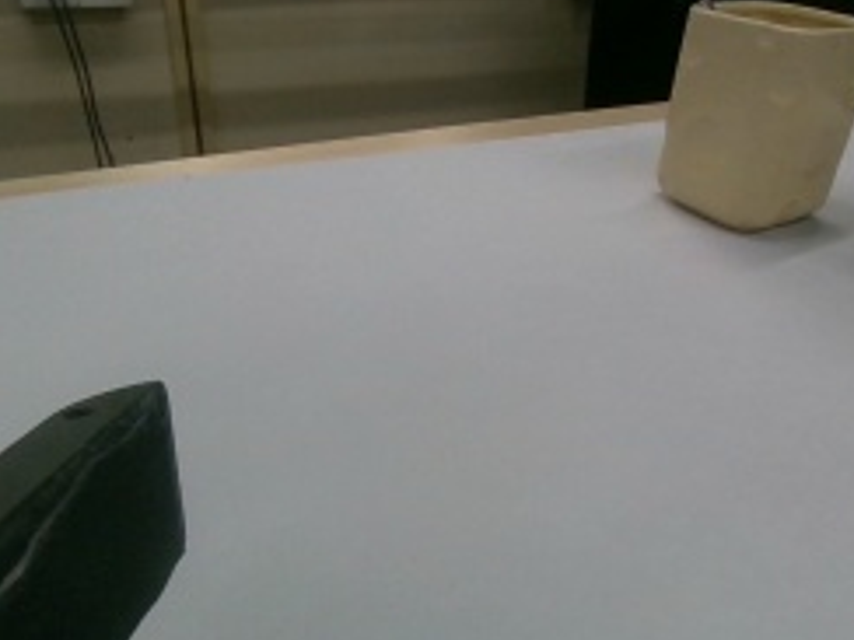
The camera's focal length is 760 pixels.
<question>Do you think the cup is narrow enough for the gripper fingers if they open to 2 inches?
A: No B: Yes</question>
<answer>A: No</answer>
<question>left or right: which way must the cup shift to be centred horizontally in the frame?
A: left B: right</question>
<answer>A: left</answer>
